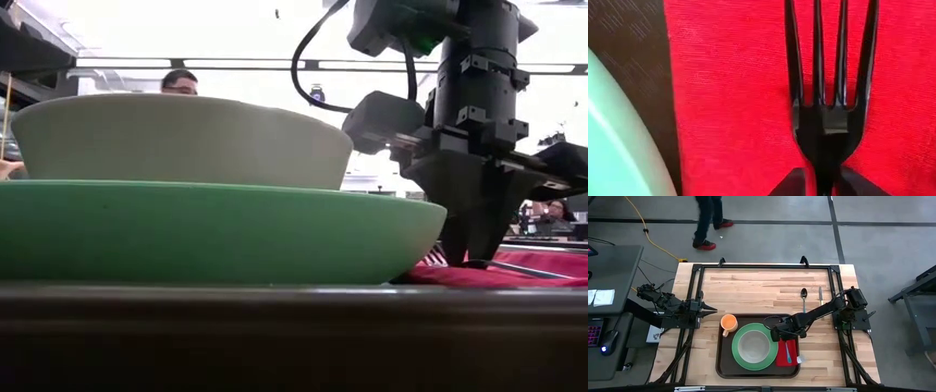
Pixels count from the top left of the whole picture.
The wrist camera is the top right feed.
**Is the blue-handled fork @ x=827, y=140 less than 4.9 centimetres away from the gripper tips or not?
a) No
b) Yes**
b)

